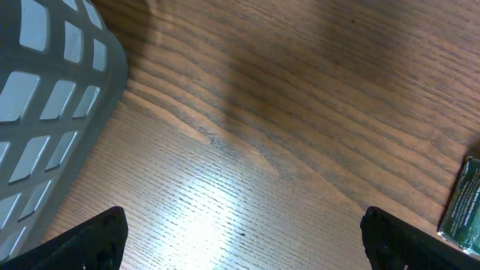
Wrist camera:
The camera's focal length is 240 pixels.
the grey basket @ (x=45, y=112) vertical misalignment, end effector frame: Up: 1.1 in.
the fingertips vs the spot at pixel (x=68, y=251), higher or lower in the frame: Higher.
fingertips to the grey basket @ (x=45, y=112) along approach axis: 1.8 in.
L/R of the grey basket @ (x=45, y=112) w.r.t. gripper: Left.
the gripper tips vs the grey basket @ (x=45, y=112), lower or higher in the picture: Lower.
